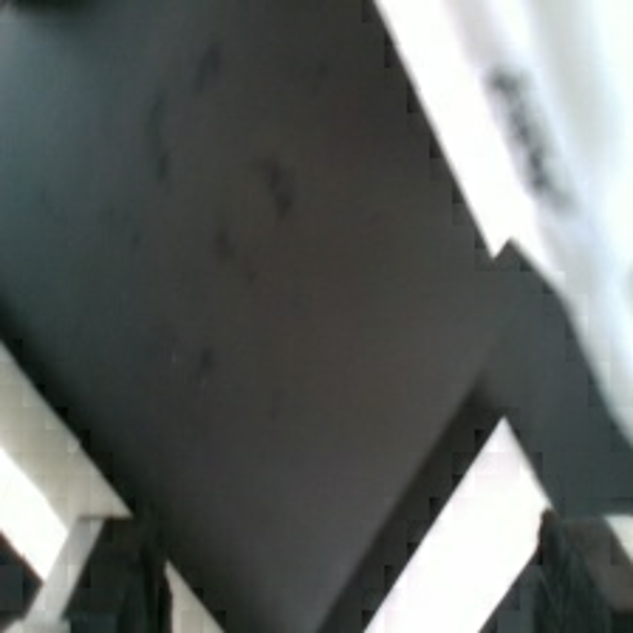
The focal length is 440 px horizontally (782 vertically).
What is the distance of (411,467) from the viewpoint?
22.9 cm

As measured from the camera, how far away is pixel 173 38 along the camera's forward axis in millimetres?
191

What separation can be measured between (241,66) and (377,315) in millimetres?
89

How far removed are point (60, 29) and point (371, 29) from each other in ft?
0.43

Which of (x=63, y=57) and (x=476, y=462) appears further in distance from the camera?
(x=476, y=462)

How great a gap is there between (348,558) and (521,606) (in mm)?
95

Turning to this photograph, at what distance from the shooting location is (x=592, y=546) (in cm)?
7.7

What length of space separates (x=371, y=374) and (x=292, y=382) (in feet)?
0.13

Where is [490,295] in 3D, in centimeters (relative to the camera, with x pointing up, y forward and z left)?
(0.4, 21.3, -8.1)

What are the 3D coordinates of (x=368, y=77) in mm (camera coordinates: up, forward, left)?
(57, 195, -21)

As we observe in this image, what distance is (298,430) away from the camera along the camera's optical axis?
0.23 meters

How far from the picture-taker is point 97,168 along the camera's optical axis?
0.20 meters

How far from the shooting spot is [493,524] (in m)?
0.21

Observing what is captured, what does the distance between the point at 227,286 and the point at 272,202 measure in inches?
1.25

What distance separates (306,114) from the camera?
19.7 cm

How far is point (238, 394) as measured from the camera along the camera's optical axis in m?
0.22

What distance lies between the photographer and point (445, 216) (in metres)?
0.21

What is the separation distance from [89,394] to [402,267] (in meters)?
0.16

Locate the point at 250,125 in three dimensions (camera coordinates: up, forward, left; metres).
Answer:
(0.046, 0.198, 0.032)
